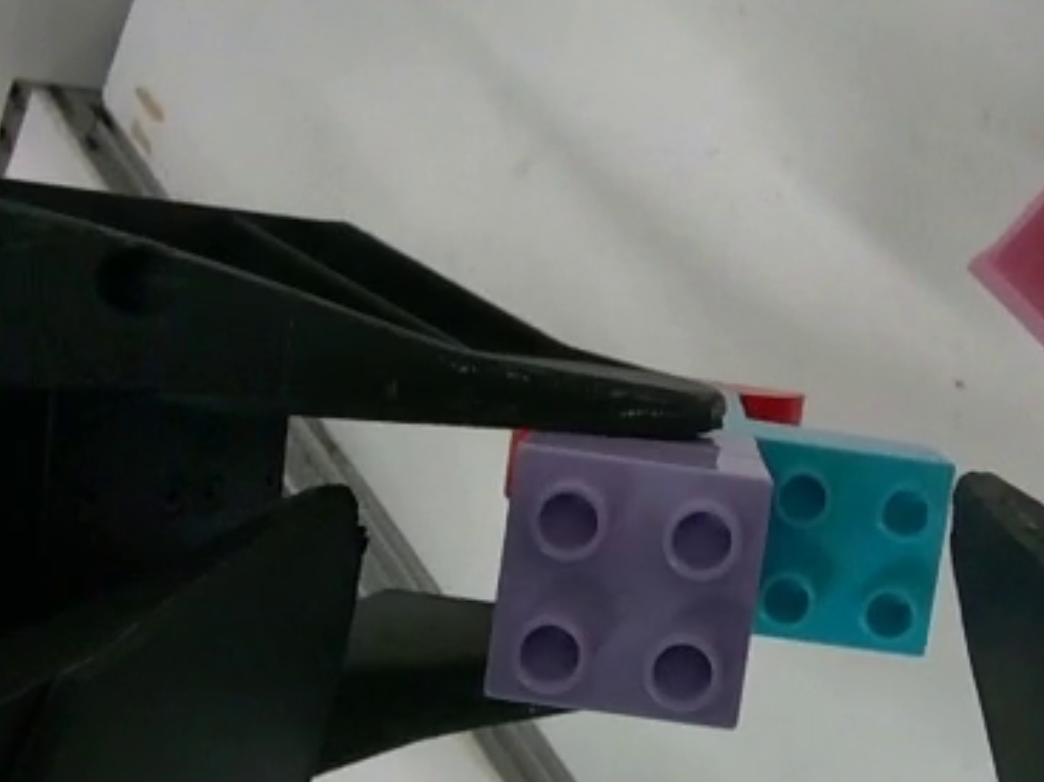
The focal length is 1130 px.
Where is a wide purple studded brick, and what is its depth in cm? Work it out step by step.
Pixel: (635, 536)
Edges: (505, 553), (759, 586)
Apparent size = √((759 - 505)² + (586 - 553)²) = 256 px
Physical size ≈ 3.1 cm
Distance = focal length × physical size / apparent size = 1130 × 3.1 / 256 = 13.7 cm
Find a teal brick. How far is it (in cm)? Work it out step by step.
Pixel: (854, 536)
Edges: (815, 640), (843, 435)
Apparent size = √((843 - 815)² + (640 - 435)²) = 207 px
Physical size ≈ 3.1 cm
Distance = focal length × physical size / apparent size = 1130 × 3.1 / 207 = 16.9 cm
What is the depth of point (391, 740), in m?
0.15
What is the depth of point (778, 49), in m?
0.35
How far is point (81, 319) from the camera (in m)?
0.12
